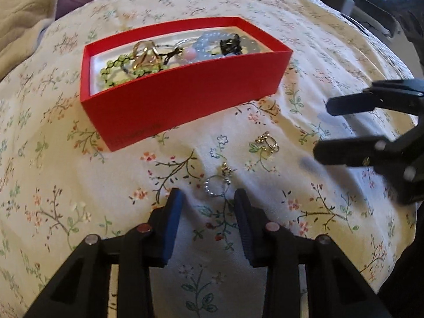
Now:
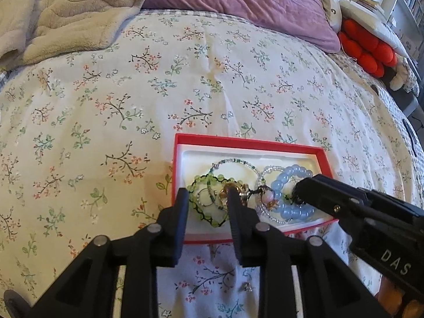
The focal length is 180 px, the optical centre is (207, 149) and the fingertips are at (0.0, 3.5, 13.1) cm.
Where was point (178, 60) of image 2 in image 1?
[92, 30]
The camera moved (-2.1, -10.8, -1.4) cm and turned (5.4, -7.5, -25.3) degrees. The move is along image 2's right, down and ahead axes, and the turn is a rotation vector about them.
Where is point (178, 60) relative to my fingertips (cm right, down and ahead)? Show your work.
In image 1: (92, 30)
Lens distortion: too large to triangulate
Estimated depth: about 28.6 cm
Right of the camera: about -5.0 cm
Down from the camera: about -15.6 cm
From the fingertips = (right, down, depth) - fingertips = (-5.0, -15.6, 28.6) - (0.0, 3.5, 13.1) = (-5.0, -19.1, 15.5) cm
Between the fingers? no
